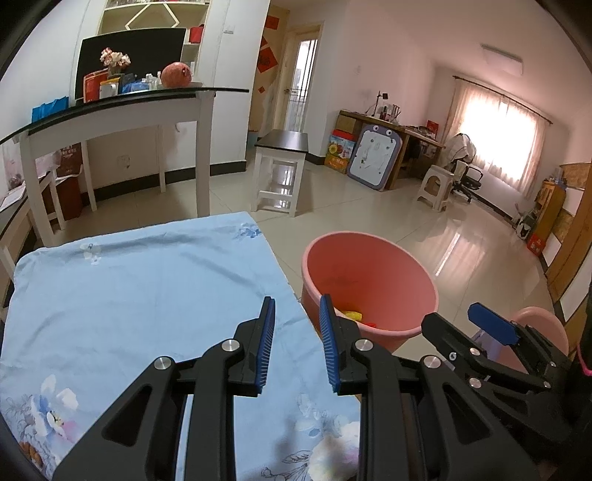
<question>nearer the camera? the spot at pixel x=244, y=404 or the spot at pixel x=198, y=318</question>
<answer>spot at pixel x=244, y=404</answer>
<question>Which is closer to where the photo was taken from, the spot at pixel x=402, y=128 or the spot at pixel x=178, y=130?</question>
<answer>spot at pixel x=178, y=130</answer>
<question>Camera-to-spot at pixel x=409, y=186 range (mm)? Roughly is fine. Leave out the unit.</question>
<answer>2738</answer>
<question>What distance is there between the spot at pixel x=281, y=400 and the spot at pixel x=425, y=325 (mm)? Roughly is fine. Leave out the unit.</question>
<answer>143</answer>
